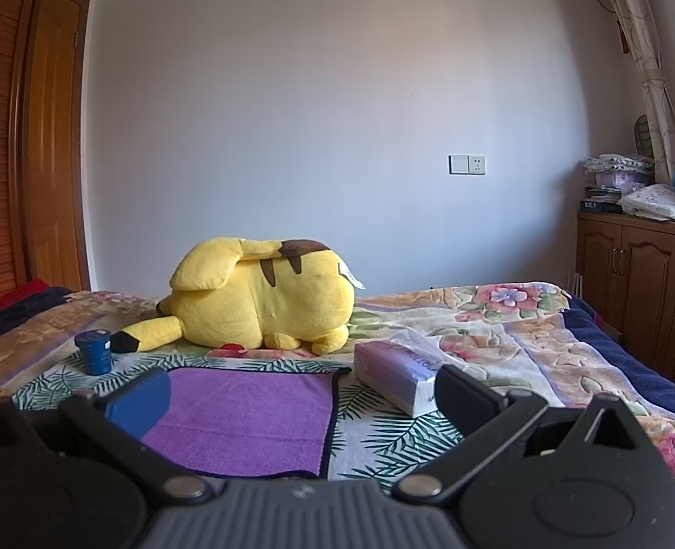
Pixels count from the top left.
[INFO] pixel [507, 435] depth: 7.1 cm
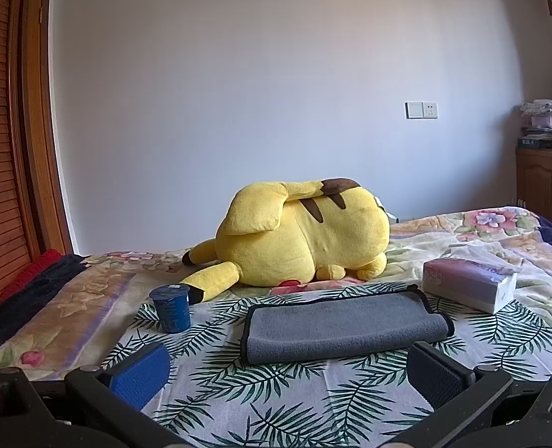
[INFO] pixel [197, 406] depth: 35.1 cm
